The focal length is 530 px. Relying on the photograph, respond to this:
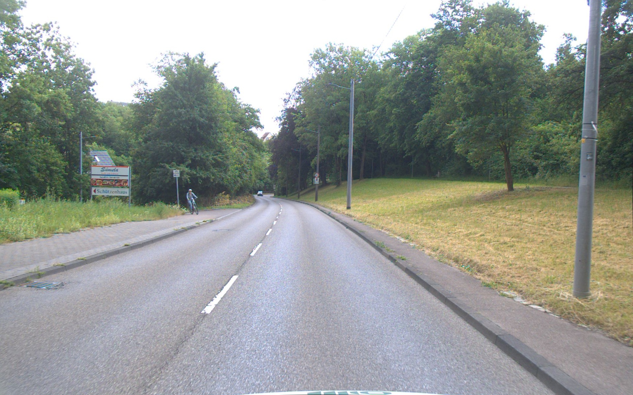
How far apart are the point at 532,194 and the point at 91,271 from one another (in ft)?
69.8

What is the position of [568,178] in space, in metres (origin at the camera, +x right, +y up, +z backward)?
(16.63, 1.01, -35.91)

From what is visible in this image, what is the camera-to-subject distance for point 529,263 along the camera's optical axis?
9519 millimetres

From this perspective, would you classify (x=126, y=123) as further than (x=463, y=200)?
Yes

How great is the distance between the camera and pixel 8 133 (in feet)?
167

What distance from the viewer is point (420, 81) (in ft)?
214

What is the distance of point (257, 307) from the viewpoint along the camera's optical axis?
23.4 feet

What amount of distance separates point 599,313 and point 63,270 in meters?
8.88

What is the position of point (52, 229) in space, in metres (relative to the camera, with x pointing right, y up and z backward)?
(-8.26, -1.04, -16.33)

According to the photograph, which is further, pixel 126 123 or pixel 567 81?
pixel 126 123

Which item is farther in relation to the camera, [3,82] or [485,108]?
[3,82]

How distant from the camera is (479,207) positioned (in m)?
23.4

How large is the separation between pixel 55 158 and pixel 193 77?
22.1 meters

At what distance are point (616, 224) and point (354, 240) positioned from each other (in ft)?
24.4

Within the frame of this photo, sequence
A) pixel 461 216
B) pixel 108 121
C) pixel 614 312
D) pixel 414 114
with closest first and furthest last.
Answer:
pixel 614 312
pixel 461 216
pixel 108 121
pixel 414 114

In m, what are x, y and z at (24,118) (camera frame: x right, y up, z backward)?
(-25.92, 6.30, -46.44)

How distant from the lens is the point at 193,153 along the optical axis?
44.6m

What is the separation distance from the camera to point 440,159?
234ft

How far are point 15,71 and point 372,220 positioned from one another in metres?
37.0

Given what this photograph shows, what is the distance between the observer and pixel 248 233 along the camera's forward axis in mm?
19800

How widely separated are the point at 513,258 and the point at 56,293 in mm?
7973

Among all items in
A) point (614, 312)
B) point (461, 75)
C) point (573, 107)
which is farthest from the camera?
point (461, 75)

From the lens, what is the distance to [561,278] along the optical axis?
814 centimetres
